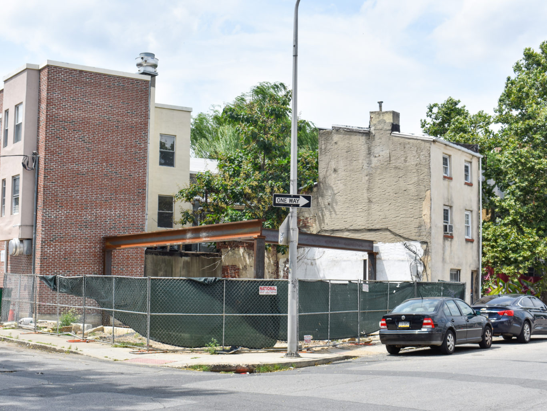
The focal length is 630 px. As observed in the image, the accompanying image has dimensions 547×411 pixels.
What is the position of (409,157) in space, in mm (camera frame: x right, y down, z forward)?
(6138, -2182, 28514)

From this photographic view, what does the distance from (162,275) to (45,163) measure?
309 inches

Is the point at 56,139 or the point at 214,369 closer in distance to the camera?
the point at 214,369

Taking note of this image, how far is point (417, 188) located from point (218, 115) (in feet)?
105

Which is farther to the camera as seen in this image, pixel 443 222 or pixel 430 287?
pixel 443 222

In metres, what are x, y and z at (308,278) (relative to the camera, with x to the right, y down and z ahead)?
(1.74, 3.60, 31.17)

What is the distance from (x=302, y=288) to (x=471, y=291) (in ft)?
55.0

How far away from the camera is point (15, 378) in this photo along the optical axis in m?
10.8

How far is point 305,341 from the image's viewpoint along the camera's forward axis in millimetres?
16428

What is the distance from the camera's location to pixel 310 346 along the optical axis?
16664mm

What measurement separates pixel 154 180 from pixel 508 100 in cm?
2085

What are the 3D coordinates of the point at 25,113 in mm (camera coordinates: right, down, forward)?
(-9844, -3656, 24976)

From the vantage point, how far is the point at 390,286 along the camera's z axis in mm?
20215

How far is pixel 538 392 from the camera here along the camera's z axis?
9.59 m

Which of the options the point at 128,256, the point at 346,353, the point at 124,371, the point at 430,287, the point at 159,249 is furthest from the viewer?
the point at 159,249

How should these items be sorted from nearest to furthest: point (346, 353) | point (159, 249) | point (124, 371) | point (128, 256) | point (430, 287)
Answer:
point (124, 371) < point (346, 353) < point (430, 287) < point (128, 256) < point (159, 249)

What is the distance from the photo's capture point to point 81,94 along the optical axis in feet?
83.1

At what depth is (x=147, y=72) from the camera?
2925cm

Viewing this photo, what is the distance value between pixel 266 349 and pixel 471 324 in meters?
5.49

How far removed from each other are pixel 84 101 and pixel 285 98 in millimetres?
12262

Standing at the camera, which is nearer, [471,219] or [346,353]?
[346,353]

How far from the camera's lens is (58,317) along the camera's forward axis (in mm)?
19810

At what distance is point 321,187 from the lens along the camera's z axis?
31.6 metres
